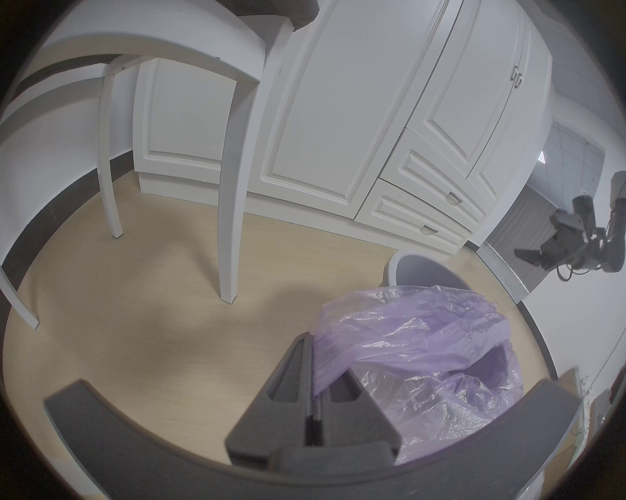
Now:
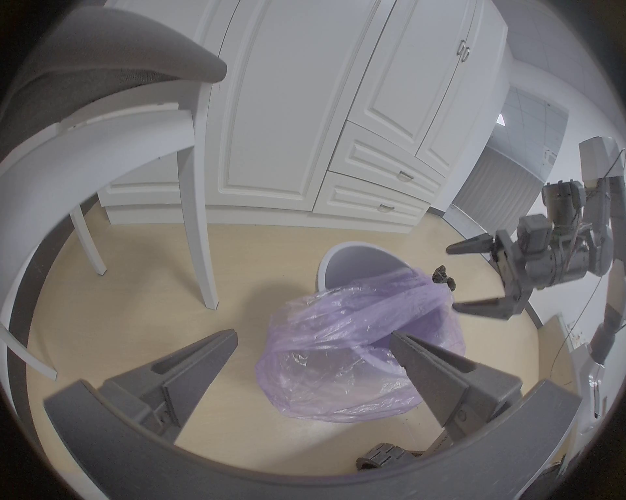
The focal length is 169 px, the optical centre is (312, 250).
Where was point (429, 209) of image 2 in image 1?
[467, 241]
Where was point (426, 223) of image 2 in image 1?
[461, 254]
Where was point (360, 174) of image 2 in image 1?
[410, 188]
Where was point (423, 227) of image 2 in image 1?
[458, 258]
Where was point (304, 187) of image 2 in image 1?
[351, 191]
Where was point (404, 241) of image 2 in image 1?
hidden
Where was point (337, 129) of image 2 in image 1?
[394, 134]
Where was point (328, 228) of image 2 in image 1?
[366, 241]
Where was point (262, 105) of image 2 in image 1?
[322, 96]
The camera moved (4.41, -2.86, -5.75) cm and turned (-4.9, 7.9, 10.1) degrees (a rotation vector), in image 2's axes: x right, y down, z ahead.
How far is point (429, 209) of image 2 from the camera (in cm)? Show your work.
Same point in image 1: (467, 241)
Lens distortion: too large to triangulate
Depth ≈ 193.0 cm
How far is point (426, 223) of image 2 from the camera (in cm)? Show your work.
Same point in image 1: (461, 254)
Lens distortion: too large to triangulate
Depth ≈ 152.5 cm
